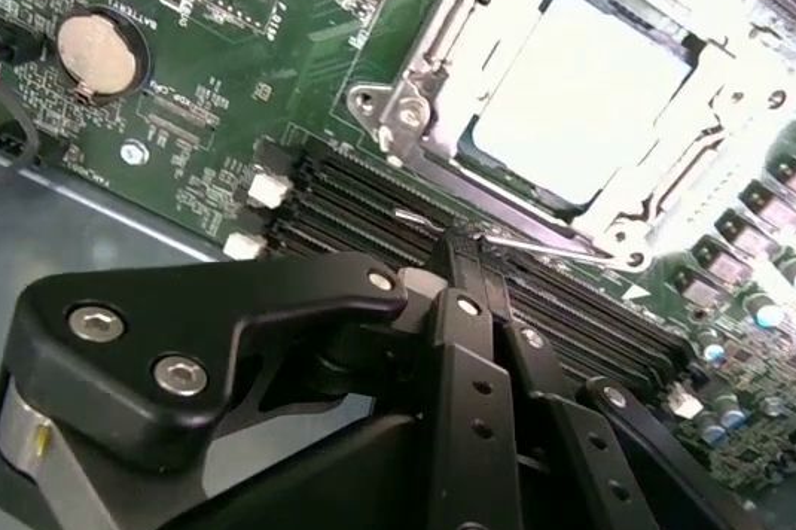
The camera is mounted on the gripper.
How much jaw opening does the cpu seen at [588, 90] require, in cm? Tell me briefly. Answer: The breadth of the cpu seen at [588, 90] is about 4.2 cm.
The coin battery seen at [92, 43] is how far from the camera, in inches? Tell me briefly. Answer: Looking through the camera, the coin battery seen at [92, 43] is about 5.9 in away.
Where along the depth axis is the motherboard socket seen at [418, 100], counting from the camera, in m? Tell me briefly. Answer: The depth of the motherboard socket seen at [418, 100] is 0.154 m.
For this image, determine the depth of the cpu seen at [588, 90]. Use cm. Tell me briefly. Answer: From where the picture was taken, the cpu seen at [588, 90] is about 14.8 cm away.
